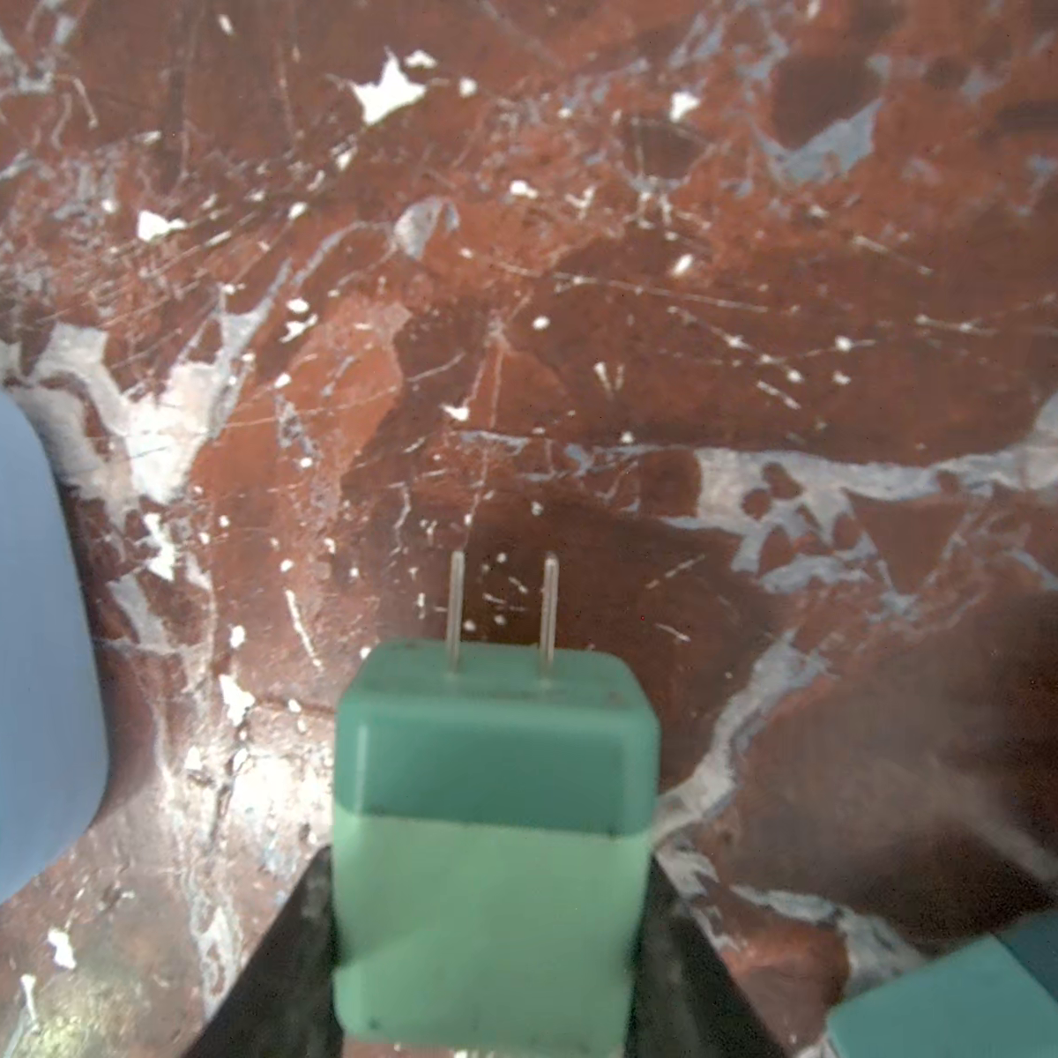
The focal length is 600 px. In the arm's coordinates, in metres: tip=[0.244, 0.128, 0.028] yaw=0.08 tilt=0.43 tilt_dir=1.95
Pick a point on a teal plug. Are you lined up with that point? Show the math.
Teal plug: at (499, 747)
Going straight down, the gripper lands at: (467, 874)
Gap right in the picture ≈ 0.006 m
Gap up in the picture ≈ 0.027 m
Picture right, in the arm's axes = (cos(yaw), sin(yaw)) = (cos(0.08), sin(0.08)) = (0.997, 0.080)
Picture up, in the arm's axes = (-sin(yaw), cos(yaw)) = (-0.080, 0.997)
Move = gap right × picture right + gap up × picture up = 0.006 × (0.997, 0.080) + 0.027 × (-0.080, 0.997) = (0.004, 0.027) m
New position = tip + move = (0.244, 0.128) + (0.004, 0.027) = (0.248, 0.155) m
Distance to move = √(0.004² + 0.027²) = 0.027 m
Lined up (within 0.02 m)? 0.027 ≥ 0.02, so no
